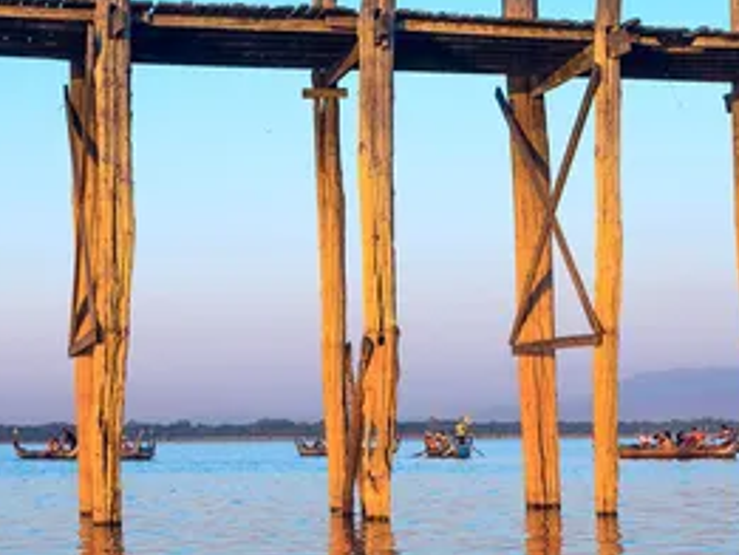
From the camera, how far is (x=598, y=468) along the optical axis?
2548 centimetres

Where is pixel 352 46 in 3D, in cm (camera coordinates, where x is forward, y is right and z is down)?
(2456, -23, -323)

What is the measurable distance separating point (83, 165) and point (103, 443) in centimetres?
442

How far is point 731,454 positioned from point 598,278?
4954cm

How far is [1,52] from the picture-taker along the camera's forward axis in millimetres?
24577

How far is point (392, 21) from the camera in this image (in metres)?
23.4

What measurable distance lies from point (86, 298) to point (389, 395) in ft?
15.3

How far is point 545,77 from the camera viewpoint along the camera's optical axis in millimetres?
26229

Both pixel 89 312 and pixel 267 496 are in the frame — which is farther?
pixel 267 496

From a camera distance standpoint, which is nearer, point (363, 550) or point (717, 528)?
point (363, 550)

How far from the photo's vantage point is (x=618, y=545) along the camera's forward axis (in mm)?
21188

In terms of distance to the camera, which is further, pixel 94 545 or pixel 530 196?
pixel 530 196

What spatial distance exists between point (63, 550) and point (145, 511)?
1275cm

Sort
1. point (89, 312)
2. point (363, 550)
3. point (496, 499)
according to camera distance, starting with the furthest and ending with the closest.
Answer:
point (496, 499), point (89, 312), point (363, 550)

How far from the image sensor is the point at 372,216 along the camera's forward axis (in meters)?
23.1

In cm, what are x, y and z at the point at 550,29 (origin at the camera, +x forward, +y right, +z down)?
(2403, 249, -340)

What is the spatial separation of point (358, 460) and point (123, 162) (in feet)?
17.5

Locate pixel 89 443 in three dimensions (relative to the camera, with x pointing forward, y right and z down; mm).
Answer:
(23940, -3790, 2243)

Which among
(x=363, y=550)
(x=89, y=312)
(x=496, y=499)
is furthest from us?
(x=496, y=499)

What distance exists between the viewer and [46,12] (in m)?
22.6

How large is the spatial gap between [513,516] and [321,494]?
1469cm

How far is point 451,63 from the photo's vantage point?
25.7 m

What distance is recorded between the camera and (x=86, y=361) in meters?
24.9
